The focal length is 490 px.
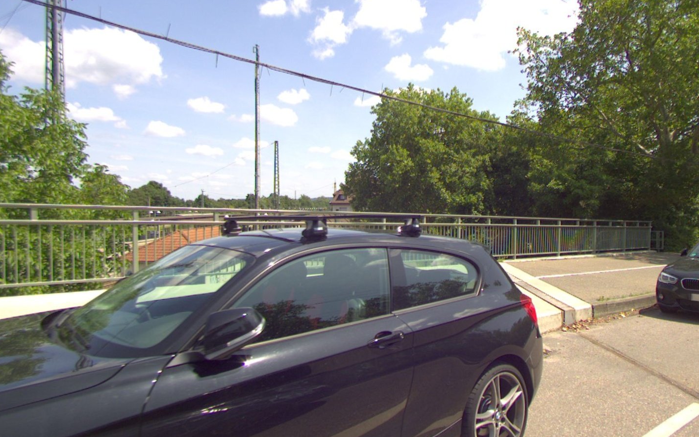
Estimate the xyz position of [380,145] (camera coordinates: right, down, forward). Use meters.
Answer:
(3.70, -8.24, 57.13)

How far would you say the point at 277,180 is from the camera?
66033 mm

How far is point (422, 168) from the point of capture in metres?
50.4

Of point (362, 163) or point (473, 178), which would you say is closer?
point (473, 178)

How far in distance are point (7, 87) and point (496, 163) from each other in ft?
64.6

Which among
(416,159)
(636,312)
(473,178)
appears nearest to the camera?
(636,312)

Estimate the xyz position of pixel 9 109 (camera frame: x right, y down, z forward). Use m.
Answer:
(-7.46, -2.31, 11.13)

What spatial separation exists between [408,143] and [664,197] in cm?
2958

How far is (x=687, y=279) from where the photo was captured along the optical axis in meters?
7.68

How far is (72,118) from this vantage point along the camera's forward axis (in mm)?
11399

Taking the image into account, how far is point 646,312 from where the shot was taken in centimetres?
809

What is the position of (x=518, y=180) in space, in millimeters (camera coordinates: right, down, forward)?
(8046, -1751, 22657)

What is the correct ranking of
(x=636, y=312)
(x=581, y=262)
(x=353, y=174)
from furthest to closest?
(x=353, y=174), (x=581, y=262), (x=636, y=312)

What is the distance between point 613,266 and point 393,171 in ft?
115

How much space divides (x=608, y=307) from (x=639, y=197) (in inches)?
738

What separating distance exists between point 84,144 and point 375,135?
42.5m

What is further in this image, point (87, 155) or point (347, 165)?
point (347, 165)

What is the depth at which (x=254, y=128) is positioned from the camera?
5592 centimetres

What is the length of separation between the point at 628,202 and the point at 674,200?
89.9 inches

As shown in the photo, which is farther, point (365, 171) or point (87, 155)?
point (365, 171)

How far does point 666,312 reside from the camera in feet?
27.3

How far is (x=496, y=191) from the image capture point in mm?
23563

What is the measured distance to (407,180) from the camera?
5093 cm
